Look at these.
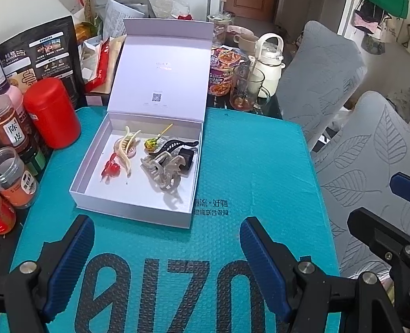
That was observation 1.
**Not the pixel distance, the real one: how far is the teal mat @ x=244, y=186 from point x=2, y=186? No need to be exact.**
480 millimetres

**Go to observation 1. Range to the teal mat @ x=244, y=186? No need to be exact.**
498 millimetres

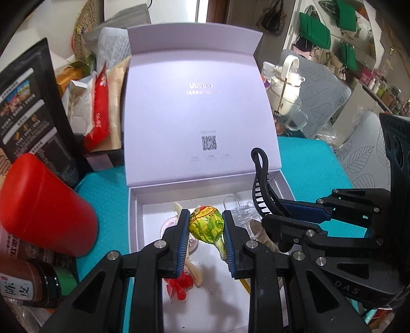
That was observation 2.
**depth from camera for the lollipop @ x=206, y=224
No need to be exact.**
101 millimetres

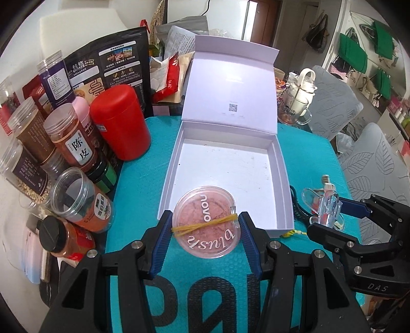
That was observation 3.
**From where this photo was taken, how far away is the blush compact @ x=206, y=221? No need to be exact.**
108 millimetres

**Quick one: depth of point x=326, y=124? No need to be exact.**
564 millimetres

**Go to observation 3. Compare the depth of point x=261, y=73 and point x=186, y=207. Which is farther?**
point x=261, y=73

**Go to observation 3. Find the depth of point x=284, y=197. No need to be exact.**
268 millimetres

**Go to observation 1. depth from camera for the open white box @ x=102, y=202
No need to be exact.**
390 millimetres

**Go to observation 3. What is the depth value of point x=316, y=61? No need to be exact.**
1236 millimetres

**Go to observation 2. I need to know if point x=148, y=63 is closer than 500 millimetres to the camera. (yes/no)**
yes

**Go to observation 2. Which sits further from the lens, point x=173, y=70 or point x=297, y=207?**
point x=173, y=70

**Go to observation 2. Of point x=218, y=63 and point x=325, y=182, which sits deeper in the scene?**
point x=325, y=182

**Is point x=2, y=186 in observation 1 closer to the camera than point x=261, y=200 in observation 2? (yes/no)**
no

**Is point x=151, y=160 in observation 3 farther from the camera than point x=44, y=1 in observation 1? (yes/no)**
no

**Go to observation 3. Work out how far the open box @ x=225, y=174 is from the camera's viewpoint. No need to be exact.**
329 millimetres

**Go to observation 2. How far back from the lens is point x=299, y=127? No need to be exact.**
337 millimetres

